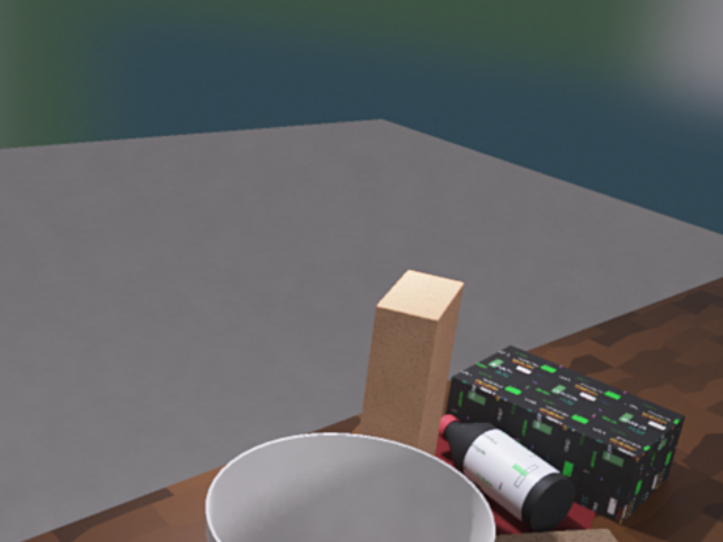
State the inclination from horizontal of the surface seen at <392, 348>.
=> Approximately 90 degrees
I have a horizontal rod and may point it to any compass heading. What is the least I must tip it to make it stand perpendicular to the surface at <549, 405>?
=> Approximately 90 degrees
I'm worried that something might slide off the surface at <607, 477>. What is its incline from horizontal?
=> Approximately 90 degrees
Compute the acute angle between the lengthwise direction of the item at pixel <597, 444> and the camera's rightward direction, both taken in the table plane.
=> Approximately 39 degrees
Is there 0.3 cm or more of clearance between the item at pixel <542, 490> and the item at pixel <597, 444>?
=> Yes
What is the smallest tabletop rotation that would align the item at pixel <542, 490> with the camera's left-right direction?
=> Approximately 55 degrees
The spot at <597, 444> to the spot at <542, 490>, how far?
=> Approximately 10.1 cm
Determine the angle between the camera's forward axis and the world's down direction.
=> Approximately 69 degrees
